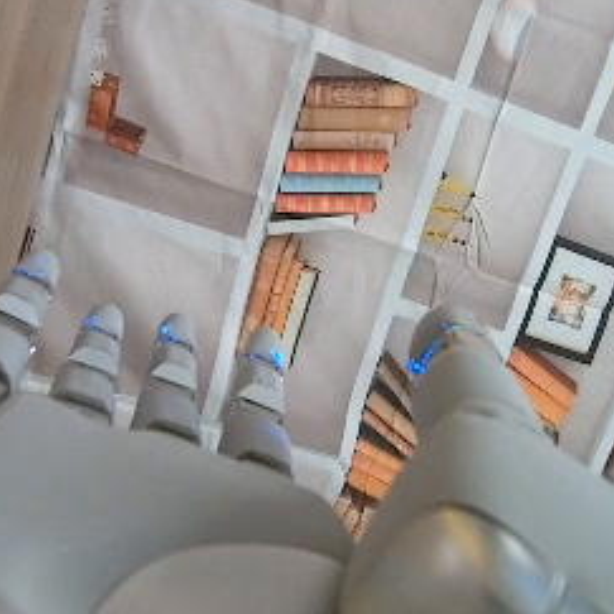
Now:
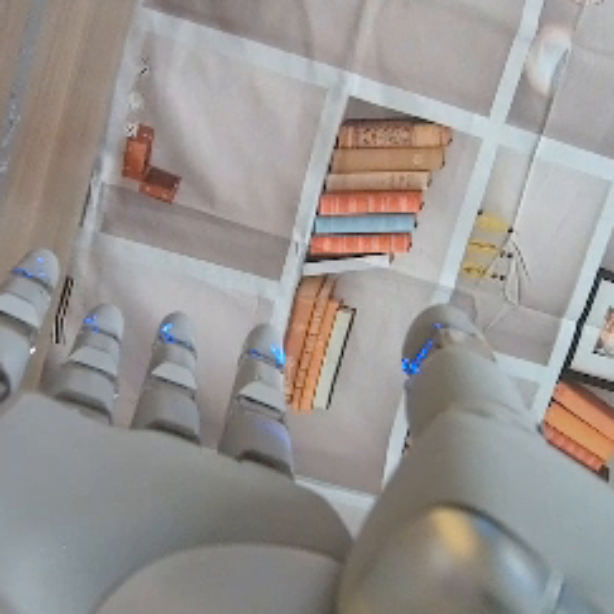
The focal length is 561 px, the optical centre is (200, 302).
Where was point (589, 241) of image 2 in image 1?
[548, 208]
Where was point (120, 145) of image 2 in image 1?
[84, 92]
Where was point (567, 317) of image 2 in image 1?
[523, 283]
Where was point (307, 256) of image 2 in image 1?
[272, 214]
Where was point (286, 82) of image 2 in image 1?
[255, 34]
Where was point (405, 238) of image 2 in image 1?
[370, 200]
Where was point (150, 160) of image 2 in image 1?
[115, 110]
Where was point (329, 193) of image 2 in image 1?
[296, 151]
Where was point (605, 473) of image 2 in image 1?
[557, 438]
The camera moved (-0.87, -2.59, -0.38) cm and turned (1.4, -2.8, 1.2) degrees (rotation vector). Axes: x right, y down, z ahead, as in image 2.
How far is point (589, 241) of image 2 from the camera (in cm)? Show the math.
Match in image 1: (548, 208)
Lens distortion: small, but non-square pixels can throw off triangulation
Estimated depth: about 56.1 cm
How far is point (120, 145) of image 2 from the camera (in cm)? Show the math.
Match in image 1: (84, 92)
Lens distortion: small, but non-square pixels can throw off triangulation
Estimated depth: about 52.5 cm
